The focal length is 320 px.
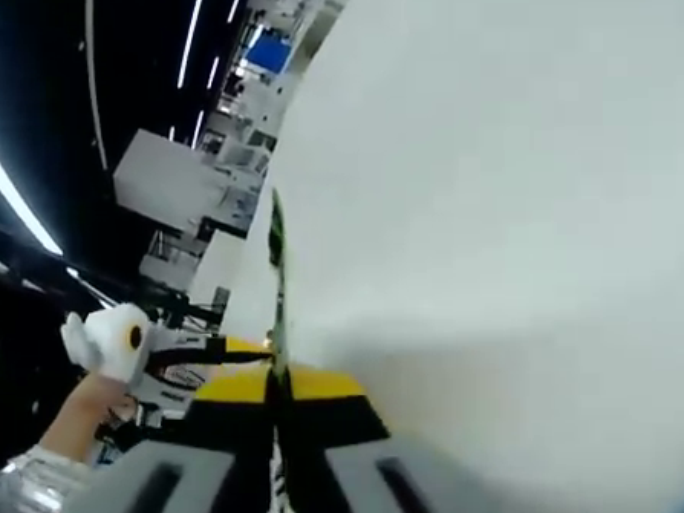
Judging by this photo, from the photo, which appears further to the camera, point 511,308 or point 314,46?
point 314,46

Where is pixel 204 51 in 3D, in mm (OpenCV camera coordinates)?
(-2281, -3569, 4390)

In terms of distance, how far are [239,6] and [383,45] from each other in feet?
18.320

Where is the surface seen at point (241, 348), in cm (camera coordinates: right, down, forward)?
(-10.0, 9.6, 31.0)

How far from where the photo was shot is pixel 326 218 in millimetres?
324

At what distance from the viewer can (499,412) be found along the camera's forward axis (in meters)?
0.097

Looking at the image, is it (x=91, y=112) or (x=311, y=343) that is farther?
(x=91, y=112)

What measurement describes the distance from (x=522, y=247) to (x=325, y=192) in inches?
10.48

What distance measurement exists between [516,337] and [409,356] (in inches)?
2.38

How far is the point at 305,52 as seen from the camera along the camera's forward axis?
2.488 m

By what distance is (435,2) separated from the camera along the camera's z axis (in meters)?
0.231

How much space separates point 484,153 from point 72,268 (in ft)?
3.044

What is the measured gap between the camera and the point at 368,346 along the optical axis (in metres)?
0.187

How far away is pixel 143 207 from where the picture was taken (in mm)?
4108

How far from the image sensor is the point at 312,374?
108mm

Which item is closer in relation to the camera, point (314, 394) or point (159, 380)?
point (314, 394)

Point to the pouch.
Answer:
[277,247]

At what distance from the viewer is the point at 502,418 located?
95mm
